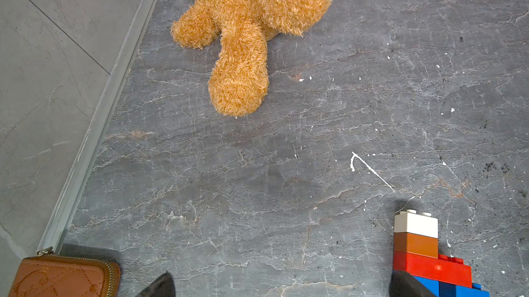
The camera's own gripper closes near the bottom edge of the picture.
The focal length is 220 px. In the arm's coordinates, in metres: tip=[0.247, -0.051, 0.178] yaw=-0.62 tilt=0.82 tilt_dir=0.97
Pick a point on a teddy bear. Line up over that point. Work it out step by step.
Teddy bear: at (240, 9)
Where the gripper would land: (288, 265)
Gap right in the image: about -0.058 m
Gap up in the image: about 0.288 m
Image right, in the arm's axes = (cos(yaw), sin(yaw)) = (cos(-0.62), sin(-0.62)) = (0.814, -0.581)
Image up, in the arm's axes = (-sin(yaw), cos(yaw)) = (0.581, 0.814)
Move = gap right * image right + gap up * image up = -0.058 * (0.814, -0.581) + 0.288 * (0.581, 0.814) = (0.120, 0.268) m
Goal = tip + move = (0.247, -0.051) + (0.120, 0.268) = (0.367, 0.217) m
Length of the move = sqrt(0.120^2 + 0.268^2) = 0.294 m
Lined up before moving (within 0.02 m)? 0.294 >= 0.02, so no
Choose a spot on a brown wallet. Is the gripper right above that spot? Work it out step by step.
Brown wallet: at (62, 292)
Where the gripper would land: (288, 265)
Gap right in the image: about -0.231 m
Gap up in the image: about -0.022 m
Image right, in the arm's axes = (cos(yaw), sin(yaw)) = (cos(-0.62), sin(-0.62)) = (0.814, -0.581)
Image up, in the arm's axes = (-sin(yaw), cos(yaw)) = (0.581, 0.814)
Move = gap right * image right + gap up * image up = -0.231 * (0.814, -0.581) + (-0.022) * (0.581, 0.814) = (-0.201, 0.116) m
Goal = tip + move = (0.247, -0.051) + (-0.201, 0.116) = (0.046, 0.065) m
Length of the move = sqrt((-0.201)^2 + 0.116^2) = 0.232 m
Lined up (within 0.02 m)? 0.232 >= 0.02, so no
